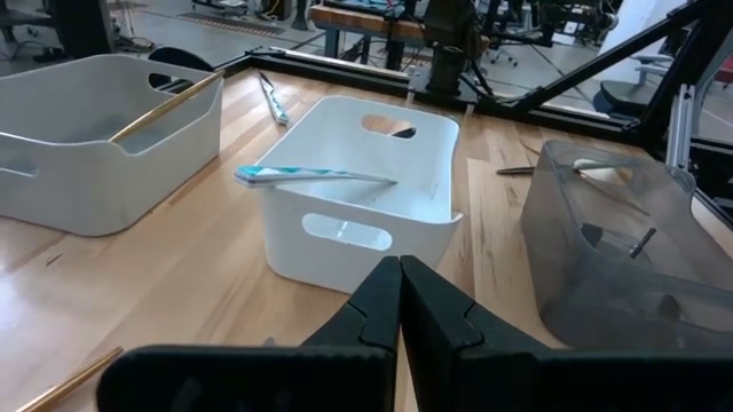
Q: depth of the surface at (440, 49)
A: around 63.4 cm
Q: The surface at (77, 264) is how far from the camera?
A: around 25.6 cm
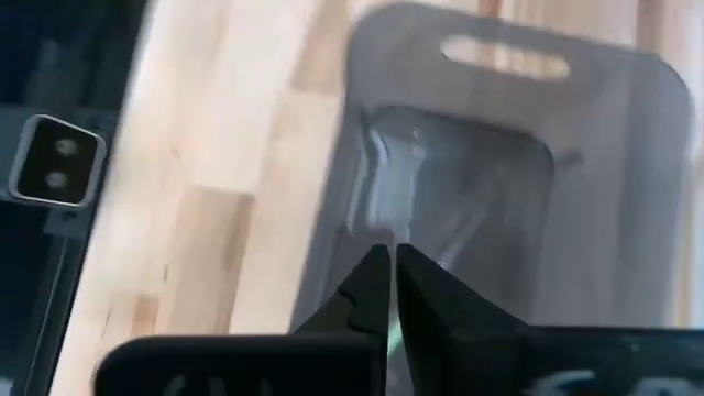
Q: depth of the surface at (152, 177)
A: around 22.1 cm
Q: The surface at (634, 292) is how far from the camera?
A: around 20.8 cm
